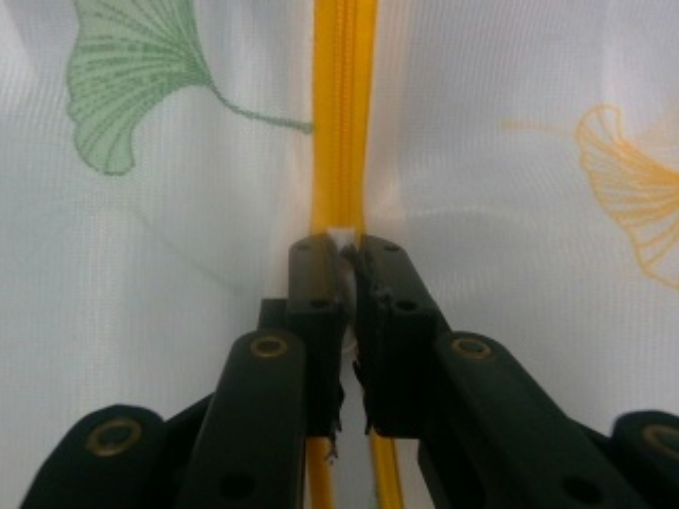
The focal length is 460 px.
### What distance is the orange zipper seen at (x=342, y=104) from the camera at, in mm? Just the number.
104

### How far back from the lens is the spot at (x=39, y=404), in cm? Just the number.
10.8

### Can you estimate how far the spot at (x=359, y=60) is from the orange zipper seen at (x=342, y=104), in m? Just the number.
0.010

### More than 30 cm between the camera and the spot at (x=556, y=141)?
No

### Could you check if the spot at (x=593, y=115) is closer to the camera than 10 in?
Yes

